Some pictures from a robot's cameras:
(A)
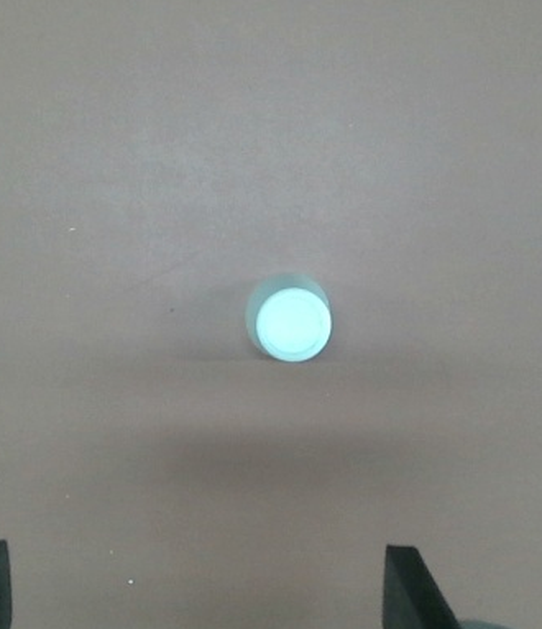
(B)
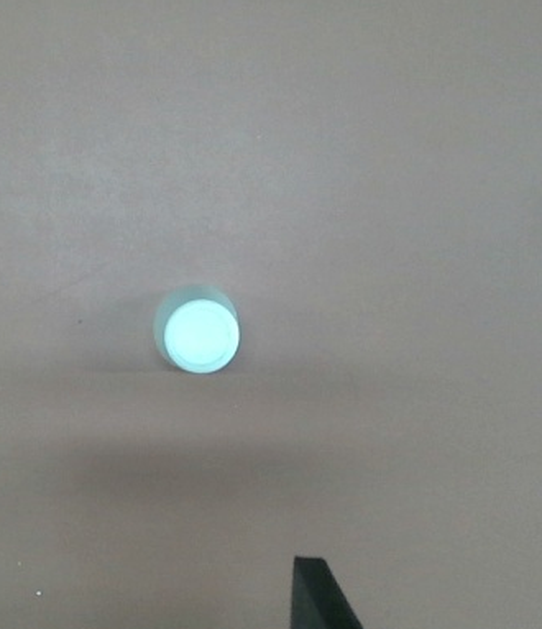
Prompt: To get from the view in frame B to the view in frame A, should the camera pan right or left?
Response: left

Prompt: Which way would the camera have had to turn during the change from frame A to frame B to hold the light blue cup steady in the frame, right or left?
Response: left

